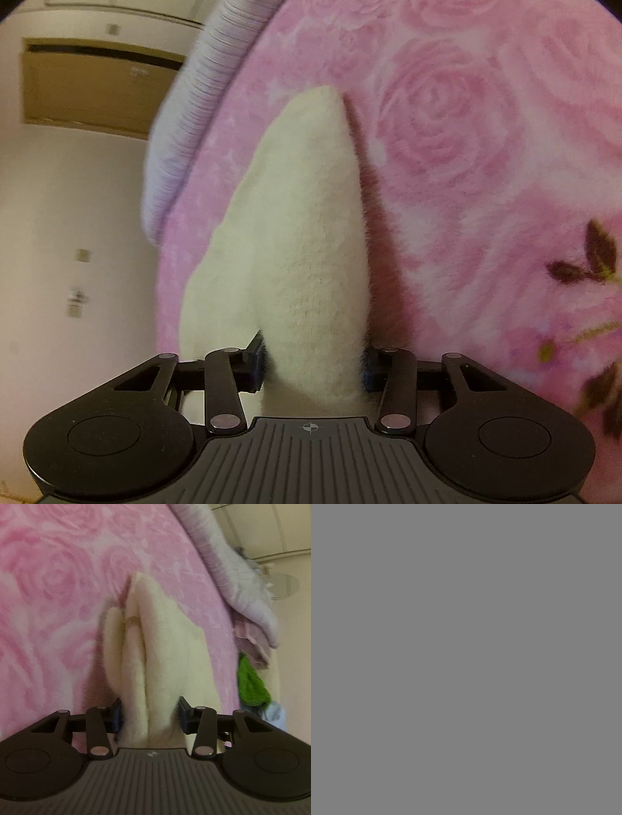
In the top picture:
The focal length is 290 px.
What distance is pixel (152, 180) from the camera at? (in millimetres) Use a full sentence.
The camera is separated from pixel (152, 180) by 895 millimetres.

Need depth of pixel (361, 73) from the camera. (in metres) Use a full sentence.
Pixel (361, 73) sits 0.176 metres from the camera.

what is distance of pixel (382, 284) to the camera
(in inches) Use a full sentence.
In this image, the depth of pixel (382, 284) is roughly 5.4 inches.

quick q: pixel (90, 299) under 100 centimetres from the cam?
no

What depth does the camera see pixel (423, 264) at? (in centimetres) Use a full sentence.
The distance between the lens and pixel (423, 264) is 12.1 centimetres.

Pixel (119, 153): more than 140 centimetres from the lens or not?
yes

